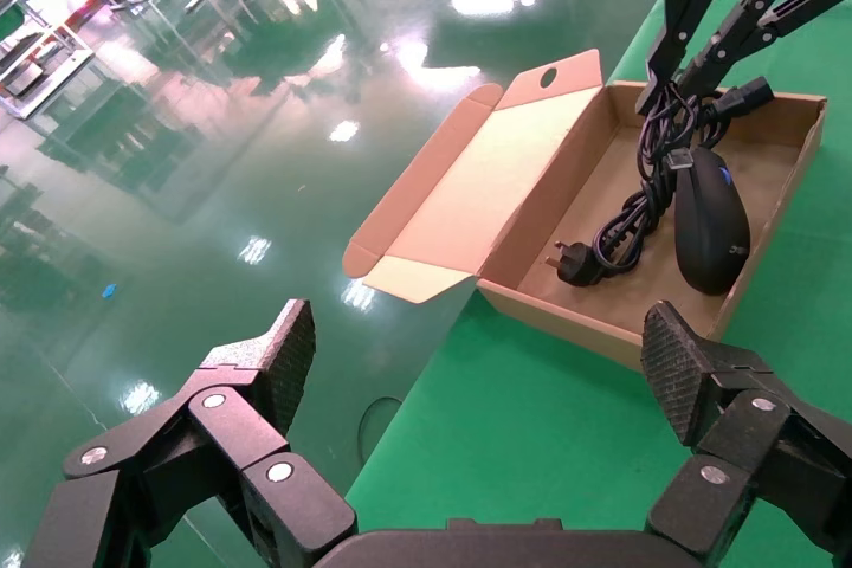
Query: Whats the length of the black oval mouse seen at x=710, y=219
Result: 10.2 centimeters
